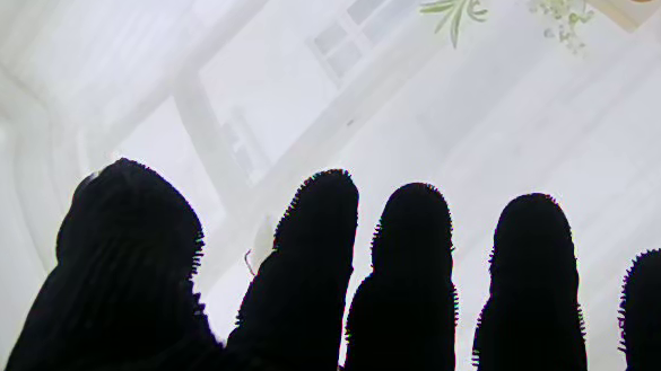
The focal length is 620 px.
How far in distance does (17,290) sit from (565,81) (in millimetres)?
811

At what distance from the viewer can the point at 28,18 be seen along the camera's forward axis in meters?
1.013

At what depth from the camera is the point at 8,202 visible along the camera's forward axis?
983 millimetres

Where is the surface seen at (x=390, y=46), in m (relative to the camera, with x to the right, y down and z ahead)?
(0.062, -0.141, 0.614)

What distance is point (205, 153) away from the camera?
736 millimetres

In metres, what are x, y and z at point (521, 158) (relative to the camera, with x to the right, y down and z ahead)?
(0.162, -0.023, 0.507)

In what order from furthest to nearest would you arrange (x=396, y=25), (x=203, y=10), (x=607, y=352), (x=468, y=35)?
(x=203, y=10) > (x=396, y=25) > (x=468, y=35) > (x=607, y=352)

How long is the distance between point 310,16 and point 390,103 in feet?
0.583

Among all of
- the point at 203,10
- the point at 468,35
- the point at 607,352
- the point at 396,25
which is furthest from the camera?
the point at 203,10

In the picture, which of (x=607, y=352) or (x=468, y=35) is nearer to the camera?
(x=607, y=352)

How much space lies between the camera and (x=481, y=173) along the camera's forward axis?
52.6cm

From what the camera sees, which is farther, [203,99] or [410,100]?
[203,99]

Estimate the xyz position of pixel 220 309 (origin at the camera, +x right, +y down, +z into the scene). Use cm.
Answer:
(-11.2, 12.9, 67.6)

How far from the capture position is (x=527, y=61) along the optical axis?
518 mm

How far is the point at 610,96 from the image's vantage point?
0.471 m

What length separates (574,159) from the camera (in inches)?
18.91

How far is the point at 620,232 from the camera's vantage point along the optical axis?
0.455 m

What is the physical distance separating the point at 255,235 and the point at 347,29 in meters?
0.239

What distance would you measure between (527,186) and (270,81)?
0.331m

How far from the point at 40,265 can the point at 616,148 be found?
78.1 cm

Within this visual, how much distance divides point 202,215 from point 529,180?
1.232 feet

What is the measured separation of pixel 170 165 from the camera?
30.30 inches
